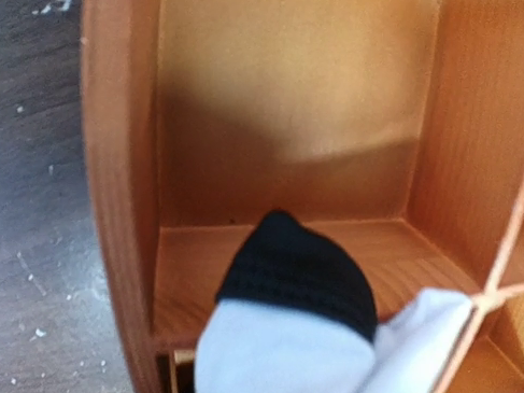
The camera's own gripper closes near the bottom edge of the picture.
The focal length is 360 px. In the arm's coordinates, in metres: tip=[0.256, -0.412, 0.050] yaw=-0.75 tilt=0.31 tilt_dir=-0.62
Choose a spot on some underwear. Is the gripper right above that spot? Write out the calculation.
Underwear: pixel (284, 359)
Spot straight below the gripper: (261, 309)
Offset right in the image ~ -0.006 m (measured parallel to the ground, though from here the point appears right of the landing spot)
Offset up in the image ~ 0.038 m (measured parallel to the ground, though from here the point appears below the landing spot)
Image right, in the arm's axes = (cos(yaw), sin(yaw)) = (cos(-0.75), sin(-0.75)) = (0.732, -0.682)
Image up, in the arm's axes = (-sin(yaw), cos(yaw)) = (0.682, 0.732)
Move = offset right * image right + offset up * image up = -0.006 * (0.732, -0.682) + 0.038 * (0.682, 0.732) = (0.022, 0.032) m
New position = tip + move = (0.256, -0.412) + (0.022, 0.032) = (0.278, -0.380) m
Length of the move = sqrt(0.022**2 + 0.032**2) = 0.039 m
Lined up (within 0.02 m)? 0.039 >= 0.02, so no
